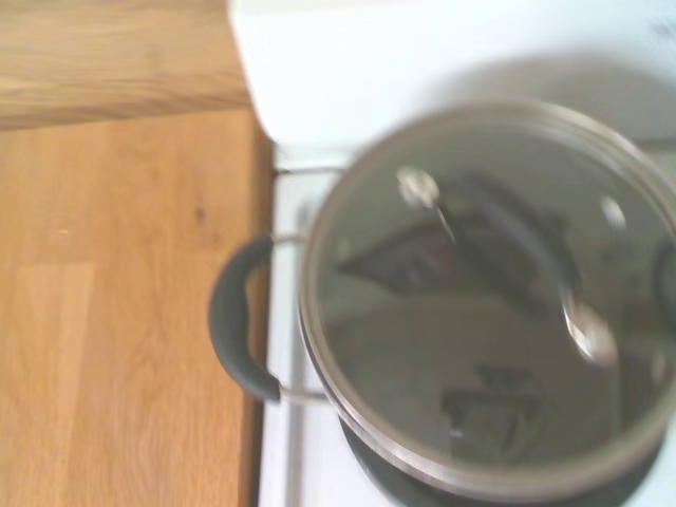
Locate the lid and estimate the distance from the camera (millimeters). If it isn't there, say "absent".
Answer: 496,297, 309 millimeters
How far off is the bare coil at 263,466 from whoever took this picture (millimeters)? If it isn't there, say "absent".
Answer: absent
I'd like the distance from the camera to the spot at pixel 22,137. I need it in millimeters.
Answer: About 433 millimeters.
